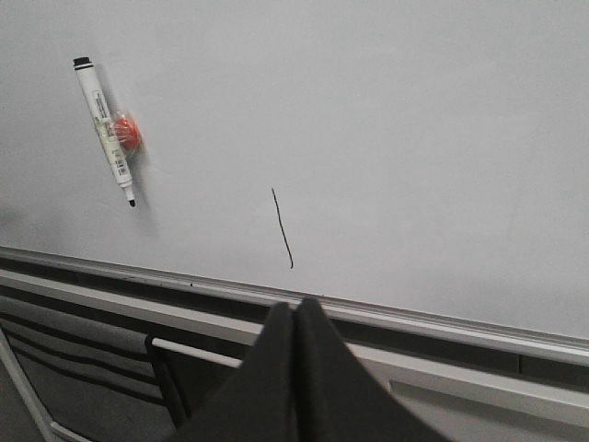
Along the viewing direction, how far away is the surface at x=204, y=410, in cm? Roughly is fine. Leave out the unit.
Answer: 7
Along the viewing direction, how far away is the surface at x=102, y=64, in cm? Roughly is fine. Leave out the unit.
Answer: 40
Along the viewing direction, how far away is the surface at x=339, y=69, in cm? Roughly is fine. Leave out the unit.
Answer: 30
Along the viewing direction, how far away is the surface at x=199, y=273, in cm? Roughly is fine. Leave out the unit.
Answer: 46
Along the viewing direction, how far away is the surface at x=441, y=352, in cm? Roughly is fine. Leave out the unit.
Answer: 36
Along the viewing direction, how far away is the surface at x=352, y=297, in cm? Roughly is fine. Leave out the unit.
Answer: 37
